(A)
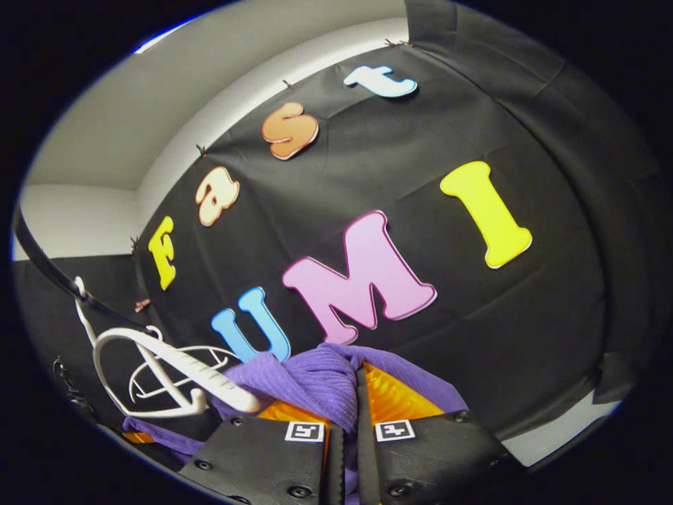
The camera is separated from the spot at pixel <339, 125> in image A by 23.2 in.
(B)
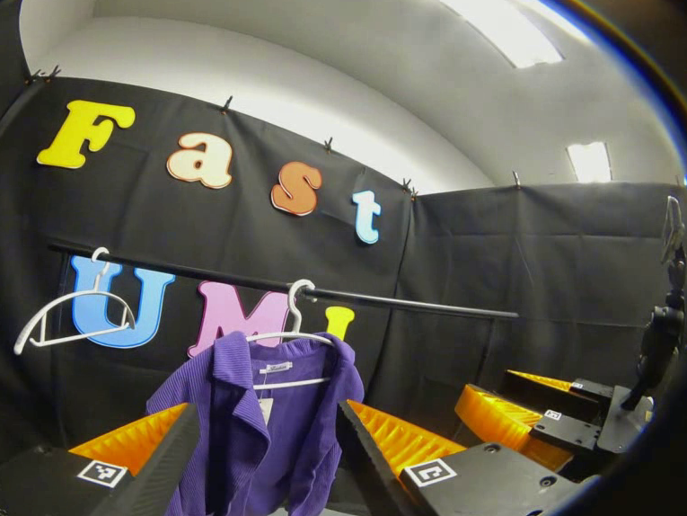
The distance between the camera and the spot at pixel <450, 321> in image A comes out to 17.6 in.
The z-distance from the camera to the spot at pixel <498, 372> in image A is 15.2 in.
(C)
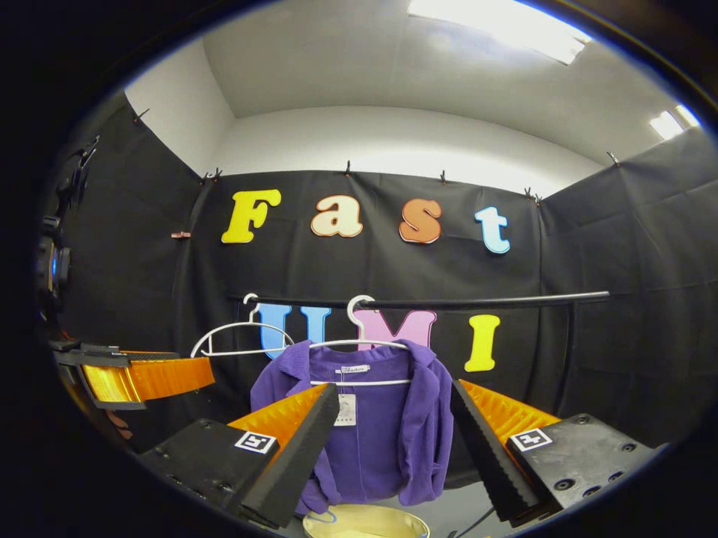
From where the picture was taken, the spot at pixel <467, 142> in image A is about 18.3 in away.
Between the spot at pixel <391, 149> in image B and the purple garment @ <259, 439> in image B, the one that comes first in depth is the purple garment @ <259, 439> in image B.
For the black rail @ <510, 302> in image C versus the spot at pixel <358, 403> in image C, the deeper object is the spot at pixel <358, 403> in image C.
